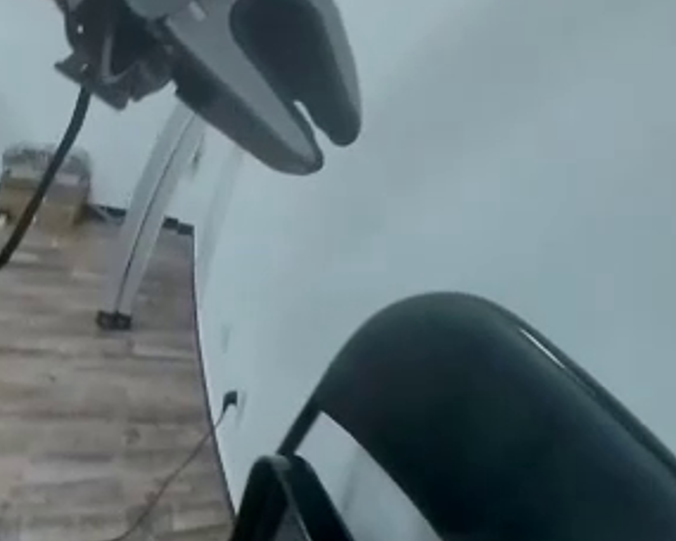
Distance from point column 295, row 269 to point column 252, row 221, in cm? 48.3 cm
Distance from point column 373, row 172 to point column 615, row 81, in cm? 34.9 cm
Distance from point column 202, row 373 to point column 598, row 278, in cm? 163.0 cm
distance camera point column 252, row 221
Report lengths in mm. 1166 mm
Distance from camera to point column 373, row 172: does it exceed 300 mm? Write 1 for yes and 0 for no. 1
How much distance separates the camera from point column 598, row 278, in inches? 7.9 in
